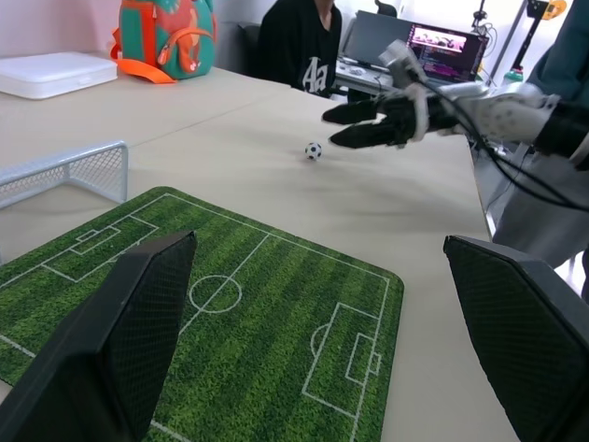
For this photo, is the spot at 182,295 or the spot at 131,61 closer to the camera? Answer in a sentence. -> Between the spot at 182,295 and the spot at 131,61, the lens is nearest to the spot at 182,295.
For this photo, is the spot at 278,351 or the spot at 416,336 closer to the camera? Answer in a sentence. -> Between the spot at 278,351 and the spot at 416,336, the lens is nearest to the spot at 278,351.
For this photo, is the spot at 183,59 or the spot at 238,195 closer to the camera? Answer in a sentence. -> Between the spot at 183,59 and the spot at 238,195, the lens is nearest to the spot at 238,195.
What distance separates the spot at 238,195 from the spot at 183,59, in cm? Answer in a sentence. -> The estimated distance from the spot at 183,59 to the spot at 238,195 is 46.1 centimeters.
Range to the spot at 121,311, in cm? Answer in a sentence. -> In this image, the depth of the spot at 121,311 is roughly 6.1 centimeters.
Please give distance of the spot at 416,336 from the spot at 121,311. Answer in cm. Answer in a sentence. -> The actual distance between the spot at 416,336 and the spot at 121,311 is close to 22.1 centimeters.
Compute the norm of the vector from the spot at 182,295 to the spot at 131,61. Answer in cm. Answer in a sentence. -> The spot at 182,295 and the spot at 131,61 sit about 69.1 centimeters from each other.
